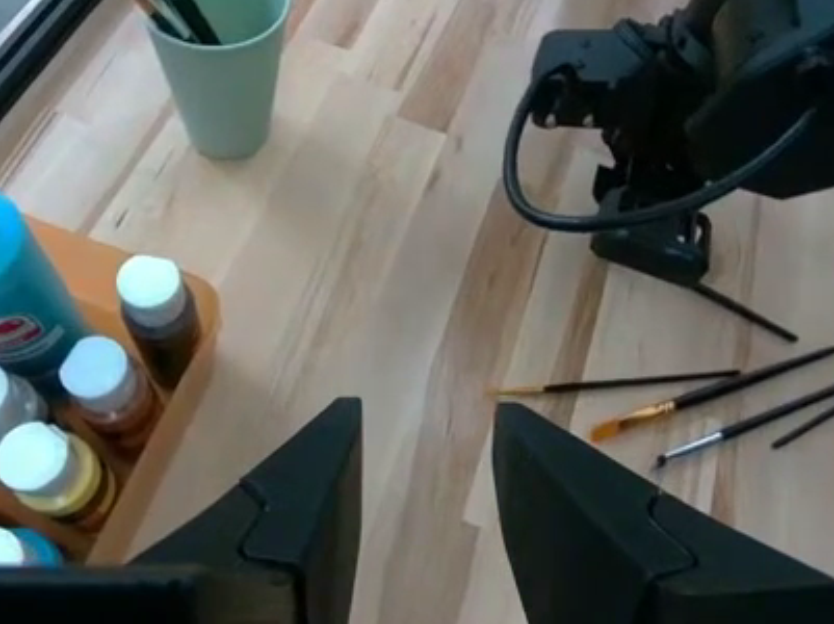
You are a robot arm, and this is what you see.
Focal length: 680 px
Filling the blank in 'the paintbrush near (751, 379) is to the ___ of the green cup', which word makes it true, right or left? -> right
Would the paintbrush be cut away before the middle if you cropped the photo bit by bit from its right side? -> yes
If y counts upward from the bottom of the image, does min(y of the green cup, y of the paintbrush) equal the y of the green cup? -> no
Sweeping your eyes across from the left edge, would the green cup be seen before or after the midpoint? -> before
